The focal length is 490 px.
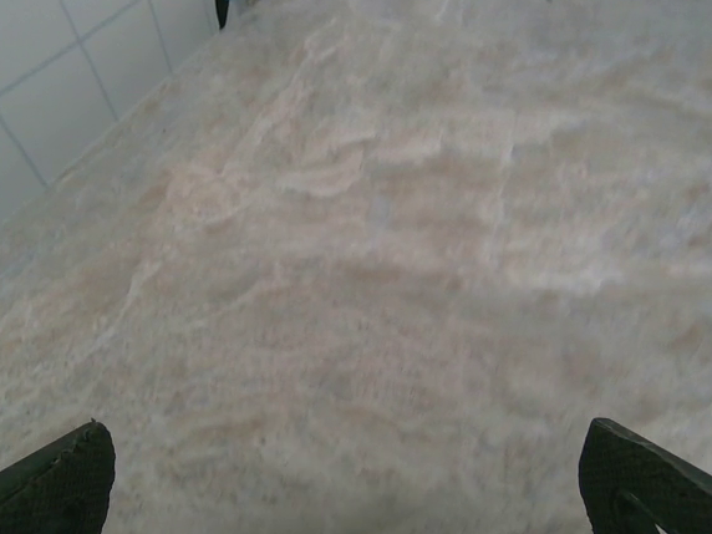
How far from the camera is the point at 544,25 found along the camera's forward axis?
34.2 cm

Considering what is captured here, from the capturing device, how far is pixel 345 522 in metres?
0.129

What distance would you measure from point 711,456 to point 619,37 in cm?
28.1

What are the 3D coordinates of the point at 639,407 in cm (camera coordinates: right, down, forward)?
(8.5, 4.2, 14.7)

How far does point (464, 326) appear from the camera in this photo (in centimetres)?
17.2

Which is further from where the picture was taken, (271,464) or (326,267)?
(326,267)

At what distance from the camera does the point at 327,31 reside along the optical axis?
364mm

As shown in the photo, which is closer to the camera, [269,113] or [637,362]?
[637,362]

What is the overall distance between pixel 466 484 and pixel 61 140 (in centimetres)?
33.9

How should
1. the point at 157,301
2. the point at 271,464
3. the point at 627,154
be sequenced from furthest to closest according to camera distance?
the point at 627,154 > the point at 157,301 > the point at 271,464

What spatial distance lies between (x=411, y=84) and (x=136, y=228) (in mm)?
181

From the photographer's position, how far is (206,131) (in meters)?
0.278

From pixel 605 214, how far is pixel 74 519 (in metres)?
0.209

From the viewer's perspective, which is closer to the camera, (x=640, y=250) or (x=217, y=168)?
(x=640, y=250)

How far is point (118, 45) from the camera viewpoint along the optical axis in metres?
0.366

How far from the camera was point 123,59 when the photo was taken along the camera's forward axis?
1.226 feet

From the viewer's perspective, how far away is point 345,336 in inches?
6.78

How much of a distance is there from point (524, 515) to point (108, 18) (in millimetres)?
403

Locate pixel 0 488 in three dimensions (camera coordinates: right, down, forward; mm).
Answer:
(-51, 32, 67)

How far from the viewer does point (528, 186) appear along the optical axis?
22.4cm

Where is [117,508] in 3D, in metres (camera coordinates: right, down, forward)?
(-0.069, 0.070, 0.135)

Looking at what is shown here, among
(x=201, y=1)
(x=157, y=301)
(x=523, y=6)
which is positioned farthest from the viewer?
(x=201, y=1)

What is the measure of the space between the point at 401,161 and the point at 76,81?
0.807 feet
